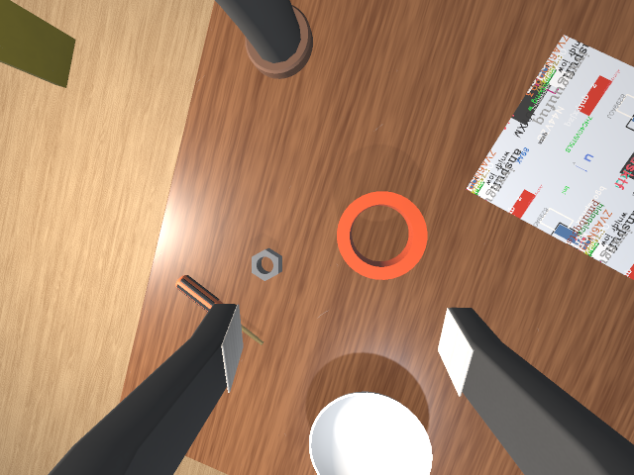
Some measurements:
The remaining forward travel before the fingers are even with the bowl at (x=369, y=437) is 19.9 cm.
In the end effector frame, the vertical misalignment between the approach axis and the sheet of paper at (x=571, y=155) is 0.8 cm up.
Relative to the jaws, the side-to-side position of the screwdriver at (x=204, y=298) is 17.2 cm to the left.
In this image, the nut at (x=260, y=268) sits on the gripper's left.
